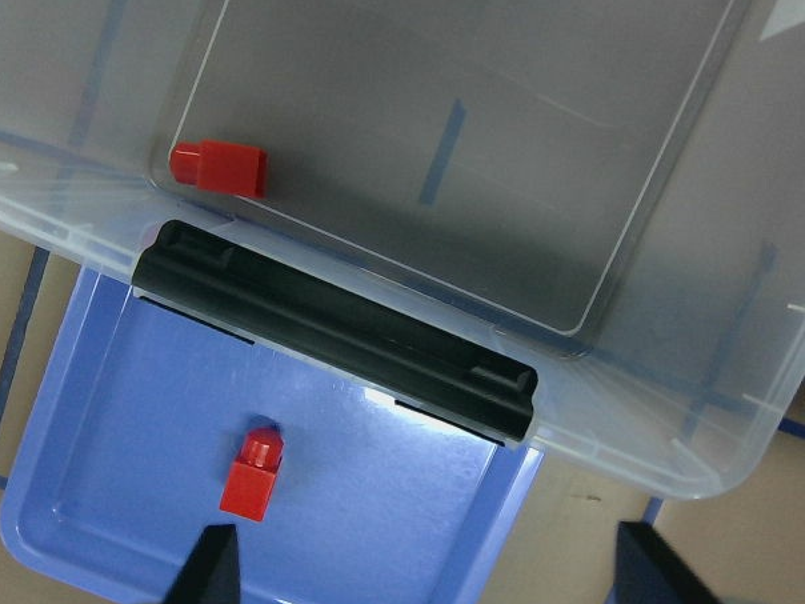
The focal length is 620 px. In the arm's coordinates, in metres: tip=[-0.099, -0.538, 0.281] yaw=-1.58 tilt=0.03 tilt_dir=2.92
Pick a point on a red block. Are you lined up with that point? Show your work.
Red block: pixel (223, 167)
Spot straight below the gripper: (412, 406)
Error right in the image ~ -0.112 m
Error up in the image ~ 0.116 m
Image right, in the arm's axes = (cos(yaw), sin(yaw)) = (cos(-1.58), sin(-1.58)) = (-0.009, -1.000)
Image up, in the arm's axes = (-sin(yaw), cos(yaw)) = (1.000, -0.009)
Move = error right * image right + error up * image up = -0.112 * (-0.009, -1.000) + 0.116 * (1.000, -0.009) = (0.117, 0.111) m
New position = tip + move = (-0.099, -0.538) + (0.117, 0.111) = (0.018, -0.427) m
Length of the move = sqrt(0.117**2 + 0.111**2) = 0.161 m
Lined up (within 0.02 m)? 0.161 >= 0.02, so no
